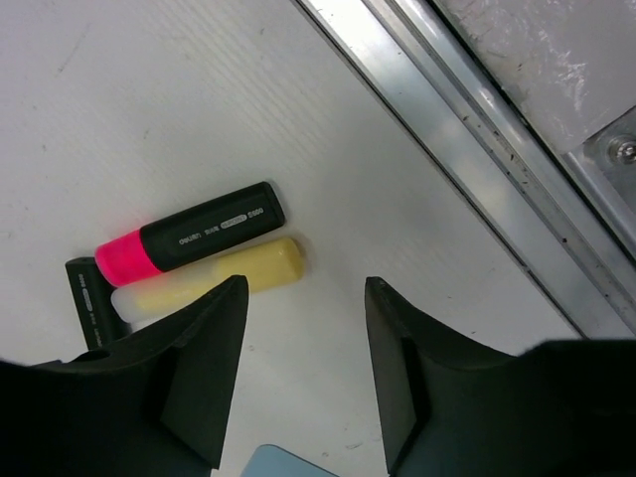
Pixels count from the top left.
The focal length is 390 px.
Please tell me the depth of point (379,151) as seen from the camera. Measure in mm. Estimated at 182 millimetres.
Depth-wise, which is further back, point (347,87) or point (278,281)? Point (278,281) is more distant.
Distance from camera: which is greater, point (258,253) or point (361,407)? point (361,407)
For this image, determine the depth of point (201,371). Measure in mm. 98 millimetres from the camera.
